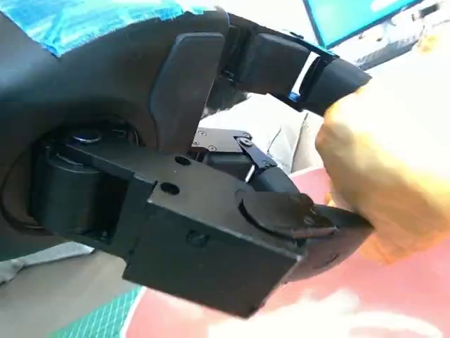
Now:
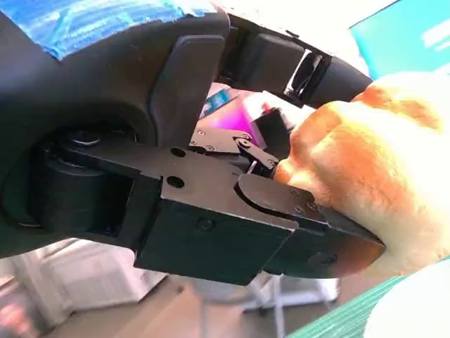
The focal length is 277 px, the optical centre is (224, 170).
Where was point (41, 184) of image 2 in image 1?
on the gripper
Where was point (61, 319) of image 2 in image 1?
[10, 275]
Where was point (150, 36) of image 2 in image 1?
on the gripper
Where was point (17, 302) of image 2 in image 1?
out of view
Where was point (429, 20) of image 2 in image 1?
out of view
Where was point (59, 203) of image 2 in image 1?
on the gripper
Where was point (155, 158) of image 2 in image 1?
on the gripper
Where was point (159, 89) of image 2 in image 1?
on the gripper
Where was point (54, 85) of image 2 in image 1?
on the gripper
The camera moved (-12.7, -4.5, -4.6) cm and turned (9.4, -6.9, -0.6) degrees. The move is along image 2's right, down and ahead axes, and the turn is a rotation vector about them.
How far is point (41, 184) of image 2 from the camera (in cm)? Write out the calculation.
Match in image 1: it moves with the camera, so can't triangulate
Depth ~ 5.6 cm
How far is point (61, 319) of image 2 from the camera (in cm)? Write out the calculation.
Match in image 1: (10, 275)
Lens distortion: small
Corrected for the turn = (10, 275) rotated by (-9.4, 6.9, 0.6) degrees = (44, 317)
Shift in x = 44 - 61 = -17 px
Pixels from centre = 44 - 224 = -180 px
Depth = (focal length * move right - pixels from centre * move ahead) / shift = (277 * (-12.7) - (-180) * (-4.6)) / (-17) = (-3517.9 - 828) / (-17) = -4345.9 / (-17) = 255.6 cm
